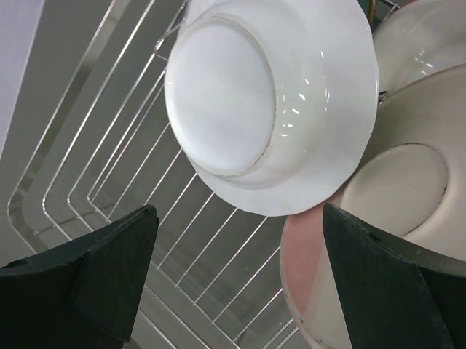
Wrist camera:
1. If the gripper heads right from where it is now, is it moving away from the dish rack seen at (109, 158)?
Yes
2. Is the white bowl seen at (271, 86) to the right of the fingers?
Yes
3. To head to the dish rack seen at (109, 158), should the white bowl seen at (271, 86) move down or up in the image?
down
